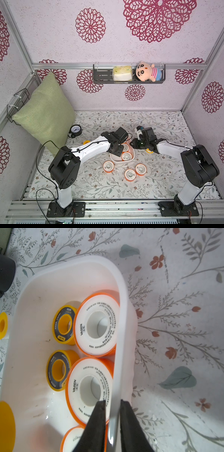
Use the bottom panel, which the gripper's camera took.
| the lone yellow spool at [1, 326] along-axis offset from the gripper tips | 20 cm. |
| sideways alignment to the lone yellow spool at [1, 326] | Left: 25 cm. |
